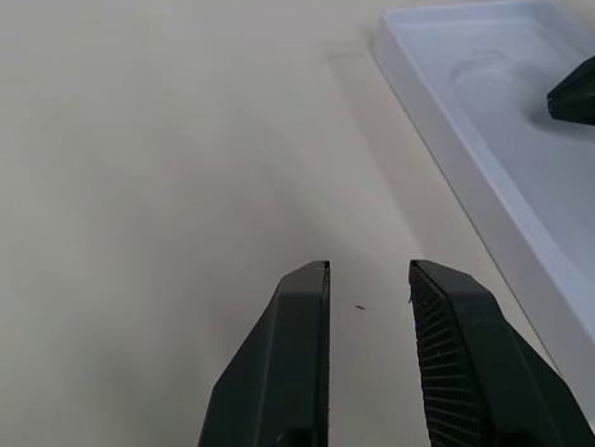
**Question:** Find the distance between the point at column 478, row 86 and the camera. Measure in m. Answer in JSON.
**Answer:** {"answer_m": 0.211}

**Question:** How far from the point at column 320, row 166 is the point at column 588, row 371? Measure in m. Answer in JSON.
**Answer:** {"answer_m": 0.106}

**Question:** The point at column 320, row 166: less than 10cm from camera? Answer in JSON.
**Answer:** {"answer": false}

